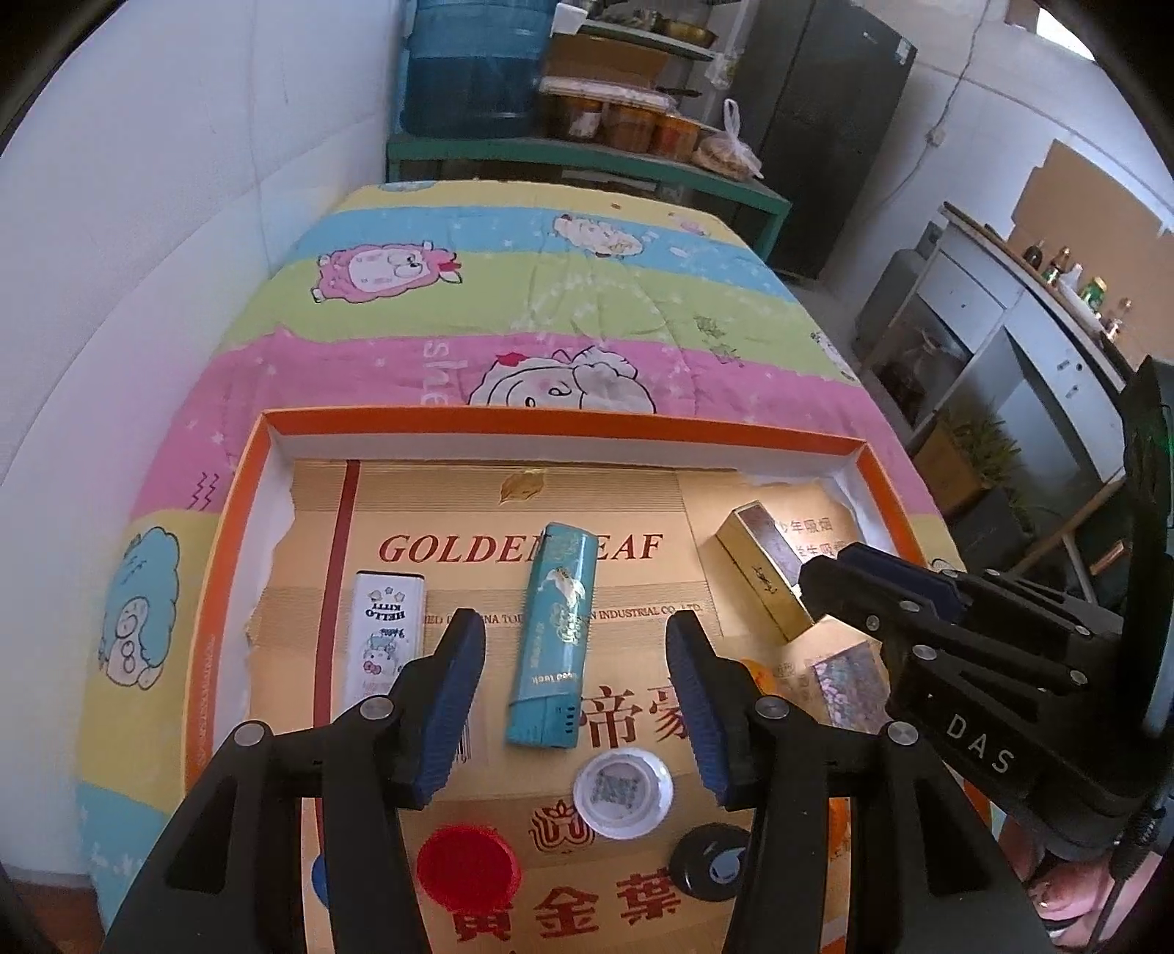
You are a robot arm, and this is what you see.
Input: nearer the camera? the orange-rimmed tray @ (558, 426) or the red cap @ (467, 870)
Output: The red cap is the nearer one.
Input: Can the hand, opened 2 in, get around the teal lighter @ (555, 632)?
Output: Yes
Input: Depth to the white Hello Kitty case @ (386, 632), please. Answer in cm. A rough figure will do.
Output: 13 cm.
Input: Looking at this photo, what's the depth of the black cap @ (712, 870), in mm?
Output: Estimated at 106 mm.
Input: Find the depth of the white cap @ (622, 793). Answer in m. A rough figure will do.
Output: Estimated at 0.13 m.
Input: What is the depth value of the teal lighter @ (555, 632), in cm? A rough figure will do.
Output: Roughly 15 cm.
